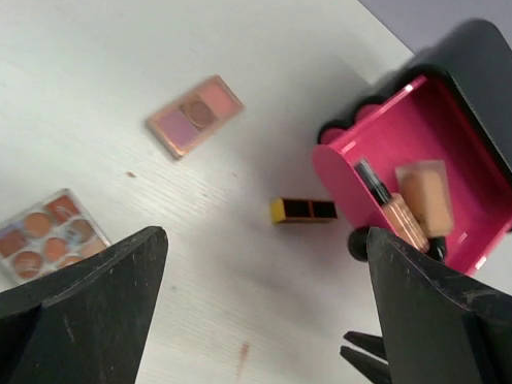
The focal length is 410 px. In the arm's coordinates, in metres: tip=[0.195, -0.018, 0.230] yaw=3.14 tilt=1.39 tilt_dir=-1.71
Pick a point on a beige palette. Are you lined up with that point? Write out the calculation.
Beige palette: pixel (53, 235)
Where the gripper would land if lowered straight down: (98, 312)
Gap right in the image ≈ -0.044 m
Gap up in the image ≈ 0.050 m
Image right, in the arm's axes = (cos(yaw), sin(yaw)) = (cos(3.14), sin(3.14)) = (-1.000, 0.002)
Image up, in the arm's axes = (-sin(yaw), cos(yaw)) = (-0.002, -1.000)
Move = gap right × image right + gap up × image up = -0.044 × (-1.000, 0.002) + 0.050 × (-0.002, -1.000) = (0.044, -0.050) m
Goal = tip + move = (0.195, -0.018) + (0.044, -0.050) = (0.239, -0.068) m
Length of the move = √(0.044² + (-0.050)²) = 0.067 m
Lined up (within 0.02 m)? 0.067 ≥ 0.02, so no
